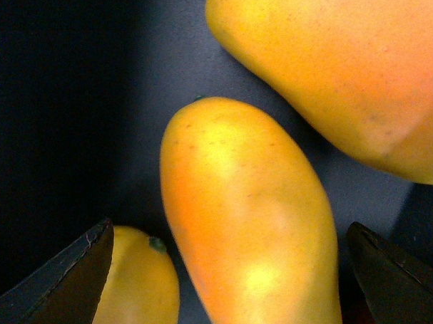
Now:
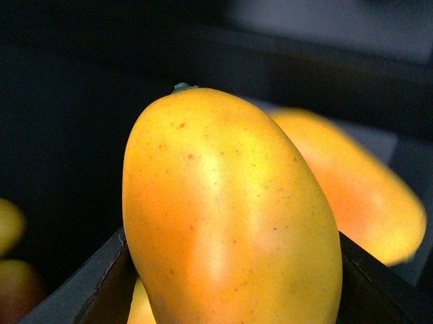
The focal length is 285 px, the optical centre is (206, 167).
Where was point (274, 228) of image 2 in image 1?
moved
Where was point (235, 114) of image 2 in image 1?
moved
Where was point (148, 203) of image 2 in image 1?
moved
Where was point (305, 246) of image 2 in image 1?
moved
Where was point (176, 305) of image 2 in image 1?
moved
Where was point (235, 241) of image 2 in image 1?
moved
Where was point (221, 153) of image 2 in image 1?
moved
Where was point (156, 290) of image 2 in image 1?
moved
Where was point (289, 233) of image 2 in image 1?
moved
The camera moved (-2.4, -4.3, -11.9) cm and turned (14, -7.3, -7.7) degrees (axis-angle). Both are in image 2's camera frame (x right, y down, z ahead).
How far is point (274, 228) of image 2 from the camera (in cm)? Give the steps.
Same point in image 1: it moved, so can't triangulate
Depth ≈ 6.5 cm
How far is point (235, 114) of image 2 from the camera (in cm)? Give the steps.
Same point in image 1: it moved, so can't triangulate
Depth ≈ 7.4 cm
